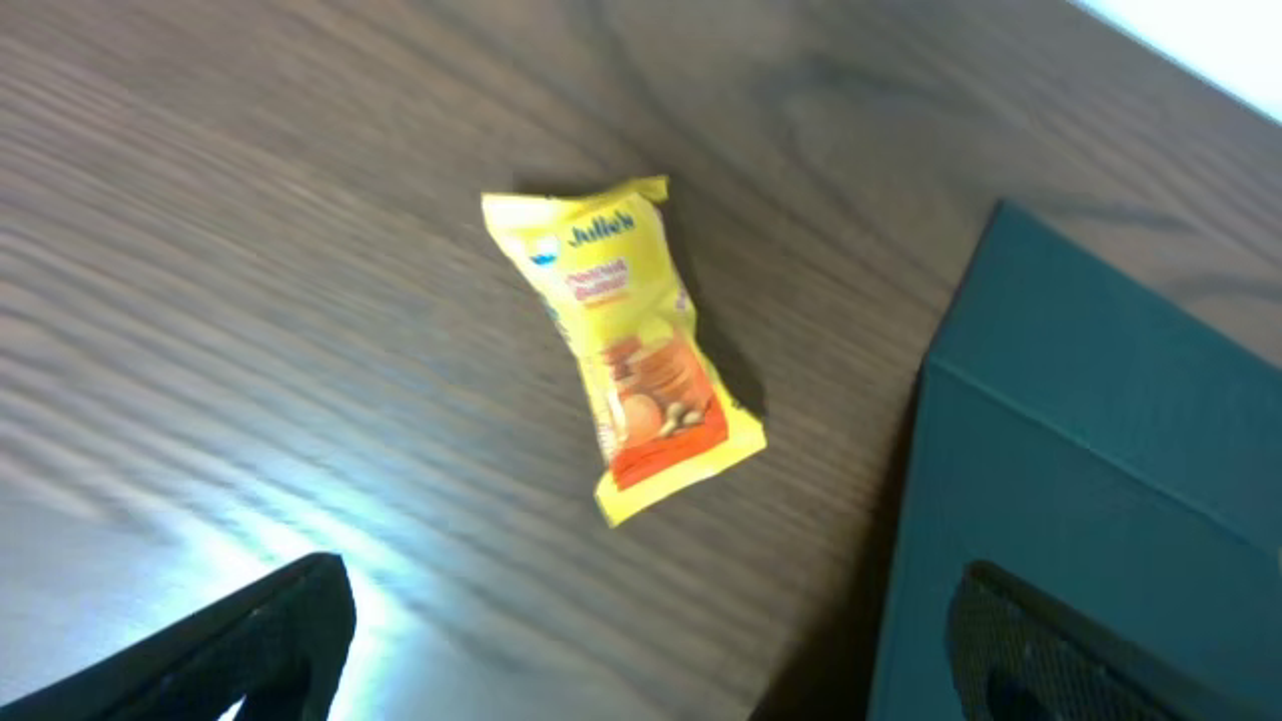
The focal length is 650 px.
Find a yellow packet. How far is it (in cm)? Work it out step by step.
Location: (585, 243)
Edge pixels: (575, 200), (690, 484)
Apparent span = sqrt((690 - 575)^2 + (484 - 200)^2) = 306 px
True span ≈ 10.7 cm
Depth = focal length * true span / apparent span = 650 * 10.7 / 306 = 22.7 cm
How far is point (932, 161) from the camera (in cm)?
27.2
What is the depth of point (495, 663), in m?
0.246
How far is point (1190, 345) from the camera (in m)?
0.292
